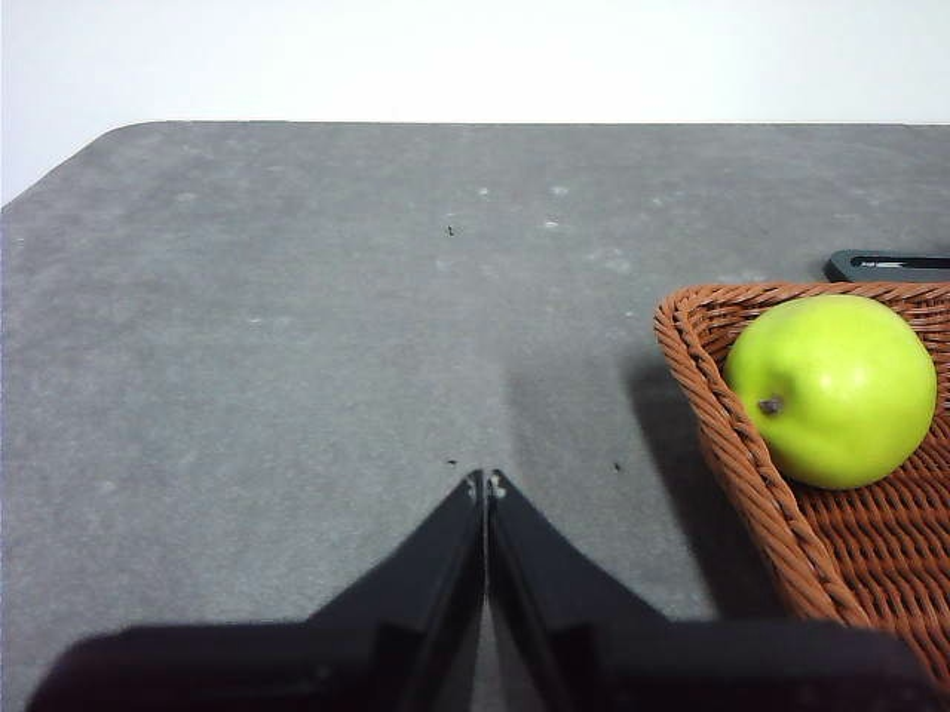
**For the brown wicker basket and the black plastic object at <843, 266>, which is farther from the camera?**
the black plastic object

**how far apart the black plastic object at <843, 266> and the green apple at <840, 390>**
0.263 meters

